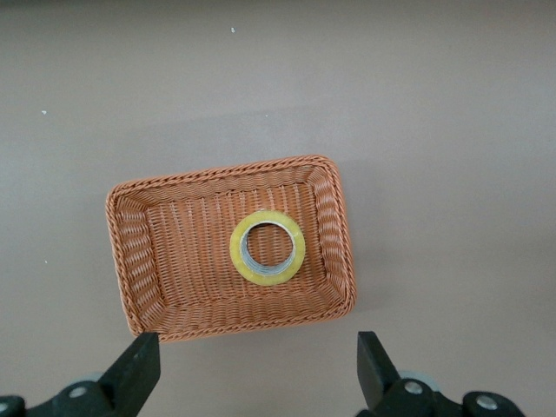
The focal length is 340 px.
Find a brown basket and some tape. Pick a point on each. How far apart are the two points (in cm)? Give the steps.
Brown basket: at (172, 223), depth ≈ 53.9 cm
Tape: at (261, 274), depth ≈ 49.6 cm
Gap in the image plane ≈ 16.3 cm
Depth gap = 53.9 − 49.6 = 4.3 cm
Total distance = √(gap in the image plane² + depth gap²) = √(16.3² + 4.3²) = 16.9 cm
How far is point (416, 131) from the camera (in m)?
0.535
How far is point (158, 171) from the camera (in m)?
0.539
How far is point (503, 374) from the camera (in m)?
0.564
